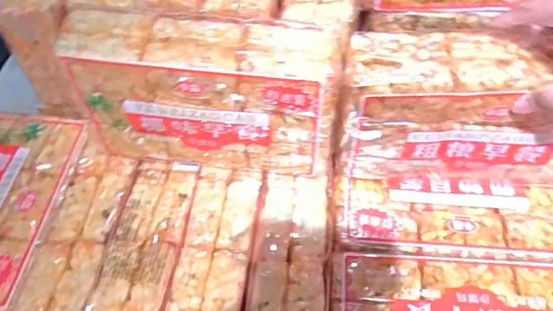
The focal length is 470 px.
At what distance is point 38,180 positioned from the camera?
1.585ft

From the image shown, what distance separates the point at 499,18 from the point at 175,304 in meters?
0.348

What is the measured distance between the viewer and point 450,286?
0.392 m

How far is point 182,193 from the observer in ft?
1.473

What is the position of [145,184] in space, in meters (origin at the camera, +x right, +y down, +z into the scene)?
(-0.130, 0.029, 0.457)

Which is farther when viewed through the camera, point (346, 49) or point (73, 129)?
point (73, 129)

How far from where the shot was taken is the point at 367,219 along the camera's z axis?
1.444 ft

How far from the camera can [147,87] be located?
0.395 meters

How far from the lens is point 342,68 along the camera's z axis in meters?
0.378

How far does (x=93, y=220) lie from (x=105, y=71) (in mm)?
143

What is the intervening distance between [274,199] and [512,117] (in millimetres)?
217

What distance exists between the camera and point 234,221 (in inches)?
17.15

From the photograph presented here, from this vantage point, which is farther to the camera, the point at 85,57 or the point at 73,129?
the point at 73,129

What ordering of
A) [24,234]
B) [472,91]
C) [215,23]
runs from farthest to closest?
1. [24,234]
2. [215,23]
3. [472,91]

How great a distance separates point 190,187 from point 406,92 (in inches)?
8.70

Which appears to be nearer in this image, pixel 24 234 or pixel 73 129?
pixel 24 234

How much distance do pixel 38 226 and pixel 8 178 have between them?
72mm

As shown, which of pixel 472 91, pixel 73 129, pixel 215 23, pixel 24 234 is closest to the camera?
pixel 472 91

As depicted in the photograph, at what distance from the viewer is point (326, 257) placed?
415 mm

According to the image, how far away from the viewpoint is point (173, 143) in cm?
45.7

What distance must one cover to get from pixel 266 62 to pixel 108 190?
0.677 feet

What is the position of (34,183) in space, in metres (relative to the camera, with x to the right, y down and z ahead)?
(-0.250, 0.030, 0.478)

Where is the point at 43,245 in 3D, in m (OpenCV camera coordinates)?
(-0.215, 0.083, 0.422)
